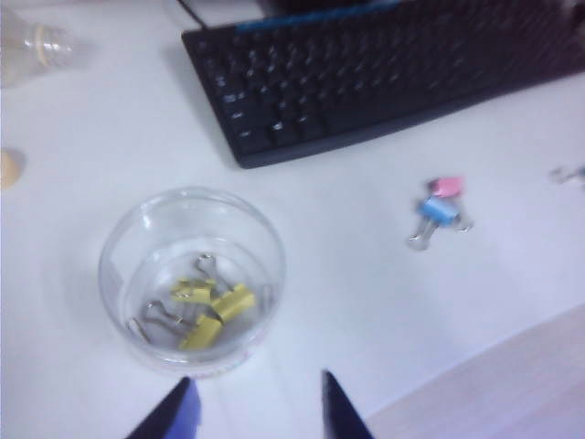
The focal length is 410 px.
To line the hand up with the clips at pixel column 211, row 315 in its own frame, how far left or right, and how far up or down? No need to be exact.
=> Left 5 centimetres, then down 11 centimetres.
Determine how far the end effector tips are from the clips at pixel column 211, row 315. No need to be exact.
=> ~19 centimetres.
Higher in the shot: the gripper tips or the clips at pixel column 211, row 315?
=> The clips at pixel column 211, row 315.
